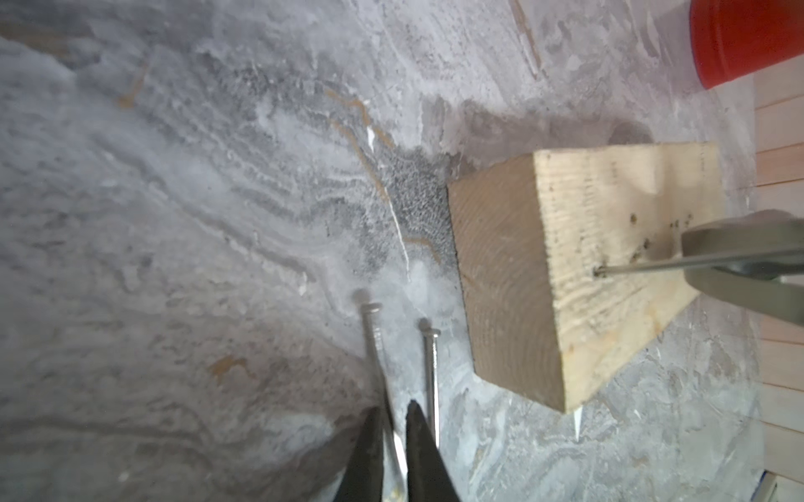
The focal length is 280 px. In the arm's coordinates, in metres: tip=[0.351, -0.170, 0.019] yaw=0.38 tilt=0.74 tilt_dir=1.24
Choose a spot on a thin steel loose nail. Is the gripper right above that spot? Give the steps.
Thin steel loose nail: pixel (375, 336)
Going straight down, the gripper lands at: (387, 409)
Error right in the image ≈ -0.005 m
Error up in the image ≈ 0.025 m
Image right, in the arm's axes = (cos(yaw), sin(yaw)) = (cos(0.38), sin(0.38)) = (0.929, 0.371)
Image up, in the arm's axes = (-sin(yaw), cos(yaw)) = (-0.371, 0.929)
Move = error right × image right + error up × image up = -0.005 × (0.929, 0.371) + 0.025 × (-0.371, 0.929) = (-0.014, 0.021) m
Goal = tip + move = (0.351, -0.170) + (-0.014, 0.021) = (0.337, -0.149) m
Length of the move = √((-0.014)² + 0.021²) = 0.025 m
Lined up (within 0.02 m)? 0.025 ≥ 0.02, so no
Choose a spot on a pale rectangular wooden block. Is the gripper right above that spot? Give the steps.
Pale rectangular wooden block: pixel (513, 283)
Going straight down, the gripper lands at: (387, 409)
Error right in the image ≈ 0.032 m
Error up in the image ≈ 0.042 m
Image right, in the arm's axes = (cos(yaw), sin(yaw)) = (cos(0.38), sin(0.38)) = (0.929, 0.371)
Image up, in the arm's axes = (-sin(yaw), cos(yaw)) = (-0.371, 0.929)
Move = error right × image right + error up × image up = 0.032 × (0.929, 0.371) + 0.042 × (-0.371, 0.929) = (0.014, 0.051) m
Goal = tip + move = (0.351, -0.170) + (0.014, 0.051) = (0.365, -0.119) m
Length of the move = √(0.014² + 0.051²) = 0.053 m
Lined up (within 0.02 m)? 0.053 ≥ 0.02, so no
